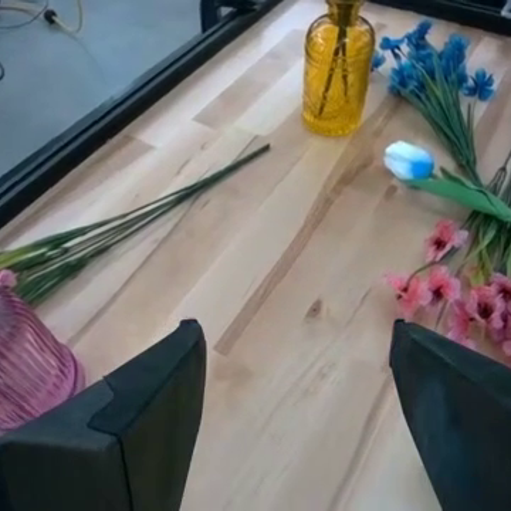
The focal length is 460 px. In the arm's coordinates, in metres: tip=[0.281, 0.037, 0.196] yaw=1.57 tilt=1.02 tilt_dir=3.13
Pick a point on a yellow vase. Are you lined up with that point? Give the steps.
Yellow vase: pixel (342, 34)
Spot straight below the gripper: (275, 509)
Gap right in the picture: about 0.065 m
Gap up in the picture: about 0.354 m
Picture right, in the arm's axes = (cos(yaw), sin(yaw)) = (cos(1.57), sin(1.57)) = (0.001, 1.000)
Picture up, in the arm's axes = (-sin(yaw), cos(yaw)) = (-1.000, 0.001)
Move = gap right * picture right + gap up * picture up = 0.065 * (0.001, 1.000) + 0.354 * (-1.000, 0.001) = (-0.354, 0.065) m
Target = tip + move = (0.281, 0.037) + (-0.354, 0.065) = (-0.073, 0.102) m
Length of the move = sqrt((-0.354)^2 + 0.065^2) = 0.360 m
Lined up (within 0.02 m)? 0.360 >= 0.02, so no
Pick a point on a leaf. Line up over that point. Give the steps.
Leaf: pixel (452, 190)
Spot straight below the gripper: (275, 509)
Gap right in the picture: about 0.156 m
Gap up in the picture: about 0.238 m
Picture right, in the arm's axes = (cos(yaw), sin(yaw)) = (cos(1.57), sin(1.57)) = (0.001, 1.000)
Picture up, in the arm's axes = (-sin(yaw), cos(yaw)) = (-1.000, 0.001)
Move = gap right * picture right + gap up * picture up = 0.156 * (0.001, 1.000) + 0.238 * (-1.000, 0.001) = (-0.238, 0.156) m
Target = tip + move = (0.281, 0.037) + (-0.238, 0.156) = (0.043, 0.193) m
Length of the move = sqrt((-0.238)^2 + 0.156^2) = 0.285 m
Lined up before the move (within 0.02 m)? 0.285 >= 0.02, so no
